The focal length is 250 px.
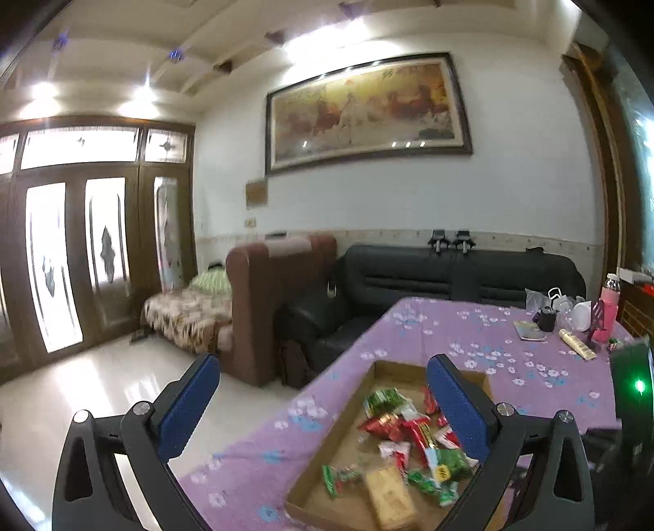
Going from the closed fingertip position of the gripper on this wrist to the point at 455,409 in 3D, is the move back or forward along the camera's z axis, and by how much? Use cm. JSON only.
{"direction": "back", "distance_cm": 5.3}

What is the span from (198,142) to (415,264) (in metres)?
3.251

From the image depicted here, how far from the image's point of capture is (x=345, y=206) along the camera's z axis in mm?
2034

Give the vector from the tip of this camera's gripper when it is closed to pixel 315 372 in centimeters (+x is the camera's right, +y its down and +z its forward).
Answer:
(-4.3, 50.4, 128.8)

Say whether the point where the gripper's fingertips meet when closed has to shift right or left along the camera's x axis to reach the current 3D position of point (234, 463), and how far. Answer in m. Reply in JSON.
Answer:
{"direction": "left", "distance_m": 0.105}

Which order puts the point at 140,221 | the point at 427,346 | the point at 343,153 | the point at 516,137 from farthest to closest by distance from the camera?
the point at 140,221 → the point at 343,153 → the point at 516,137 → the point at 427,346

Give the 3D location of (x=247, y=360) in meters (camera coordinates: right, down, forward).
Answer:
(-0.474, 0.490, 1.464)

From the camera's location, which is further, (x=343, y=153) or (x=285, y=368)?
(x=343, y=153)

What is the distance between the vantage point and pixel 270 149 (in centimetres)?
226.2

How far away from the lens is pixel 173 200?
2686mm

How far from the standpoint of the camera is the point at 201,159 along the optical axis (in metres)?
2.830

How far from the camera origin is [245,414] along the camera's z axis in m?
1.262

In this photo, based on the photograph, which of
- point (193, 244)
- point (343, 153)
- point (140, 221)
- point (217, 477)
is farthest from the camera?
point (193, 244)

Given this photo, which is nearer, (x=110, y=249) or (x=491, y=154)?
(x=491, y=154)

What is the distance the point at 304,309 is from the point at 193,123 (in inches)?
127.23

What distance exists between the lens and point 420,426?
25.3 centimetres

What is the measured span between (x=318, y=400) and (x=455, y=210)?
1728 millimetres

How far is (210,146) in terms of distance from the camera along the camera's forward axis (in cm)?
270.7

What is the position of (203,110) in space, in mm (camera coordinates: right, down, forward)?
(-1715, -2456, 2688)

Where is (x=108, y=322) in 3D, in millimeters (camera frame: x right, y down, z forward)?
(-2392, 456, 2008)

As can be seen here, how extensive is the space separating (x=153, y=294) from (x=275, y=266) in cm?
212.9

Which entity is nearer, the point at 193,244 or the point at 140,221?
the point at 140,221

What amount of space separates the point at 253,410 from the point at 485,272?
166.9 centimetres

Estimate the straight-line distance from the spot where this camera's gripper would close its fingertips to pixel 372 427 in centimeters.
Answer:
21.1

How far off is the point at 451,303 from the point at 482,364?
1.291ft

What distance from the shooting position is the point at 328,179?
2.058m

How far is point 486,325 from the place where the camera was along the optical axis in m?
0.595
